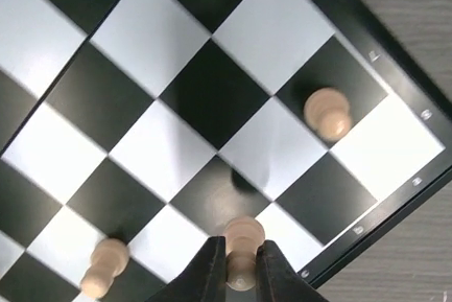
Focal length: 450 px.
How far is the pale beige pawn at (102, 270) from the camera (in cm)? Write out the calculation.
Real size ≈ 2.7 cm
Opposite edges: (87, 296), (120, 241)
Size in pixels = sqrt((120 - 87)^2 + (296 - 241)^2) = 64 px
Depth = focal length * real size / size in pixels = 450 * 2.7 / 64 = 19.0 cm
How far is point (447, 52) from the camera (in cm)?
17.9
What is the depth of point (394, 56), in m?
0.166
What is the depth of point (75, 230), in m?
0.197
